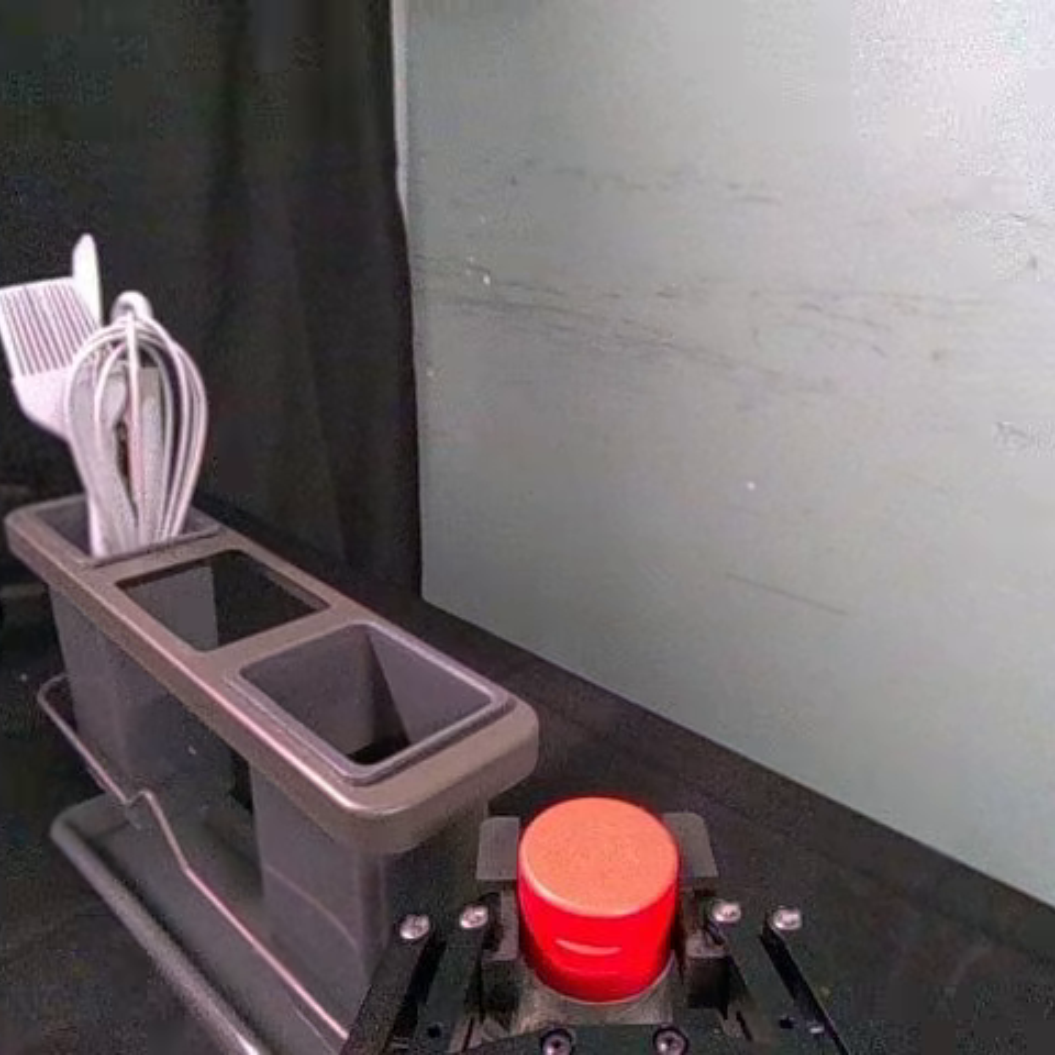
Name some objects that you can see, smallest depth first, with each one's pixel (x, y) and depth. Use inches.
gray utensil holder: [374, 759], 10.7 in
white whisk: [137, 412], 12.3 in
white spatula: [86, 271], 12.7 in

